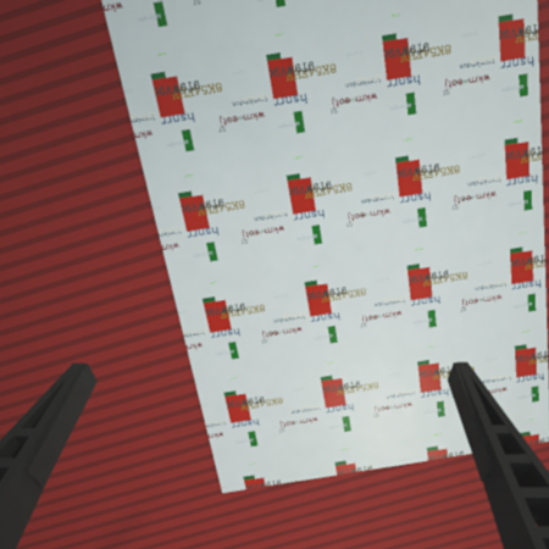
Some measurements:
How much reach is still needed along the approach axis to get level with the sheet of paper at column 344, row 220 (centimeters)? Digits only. 11.3
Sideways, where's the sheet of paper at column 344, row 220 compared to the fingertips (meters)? 0.031 right
